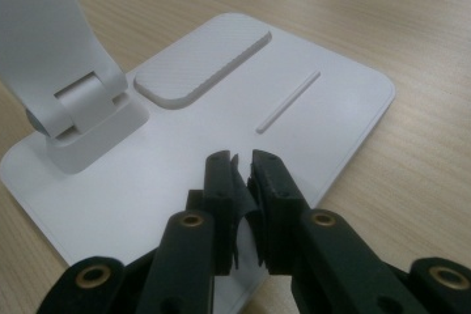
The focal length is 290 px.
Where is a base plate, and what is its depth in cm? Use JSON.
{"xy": [101, 209], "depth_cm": 11.2}
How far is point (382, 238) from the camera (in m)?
0.114
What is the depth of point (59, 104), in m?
0.106
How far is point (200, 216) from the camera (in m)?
0.070
